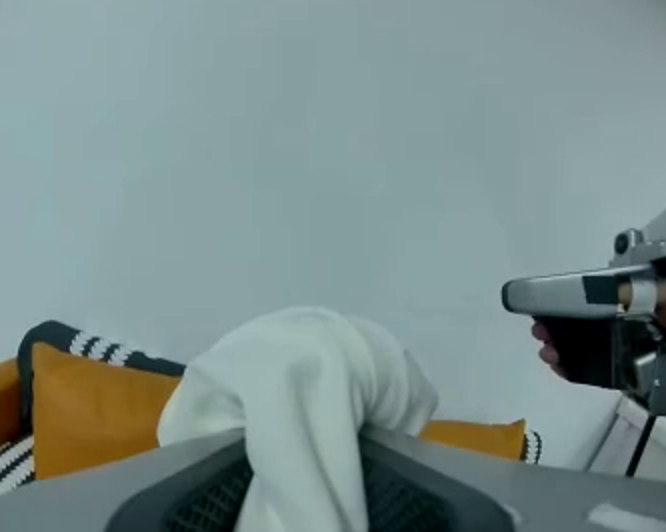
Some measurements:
Find the distance between the spot at <273, 29> and the camera.
A. 30.8 centimeters
B. 67.2 centimeters
Answer: B
Which one is more distant from the lens: the spot at <565, 125> or the spot at <151, 415>?
A. the spot at <151, 415>
B. the spot at <565, 125>
Answer: B
Compute the norm of the vector from the spot at <165, 211> to the spot at <273, 29>.
A. 108.4 centimeters
B. 55.2 centimeters
C. 418.6 centimeters
D. 213.1 centimeters
Answer: B
Report the depth value at the spot at <165, 211>.
A. 70.3 centimeters
B. 129.7 centimeters
Answer: A
Which is closest to the camera between the spot at <199, 47> and the spot at <561, 451>?
A. the spot at <199, 47>
B. the spot at <561, 451>
Answer: A
If you measured straight from the spot at <565, 125> to the spot at <151, 415> with a ruler, what would you get?
A. 36.4 centimeters
B. 123.6 centimeters
C. 67.1 centimeters
D. 19.7 centimeters
Answer: B
Where along the depth axis is the spot at <537, 265>, counting from the camera?
A. 45.6 centimeters
B. 27.7 centimeters
C. 75.3 centimeters
D. 16.8 centimeters
Answer: C
I need the actual distance from the spot at <561, 451> to the spot at <537, 265>, not the on-screen one.
A. 109.9 centimeters
B. 71.8 centimeters
Answer: B
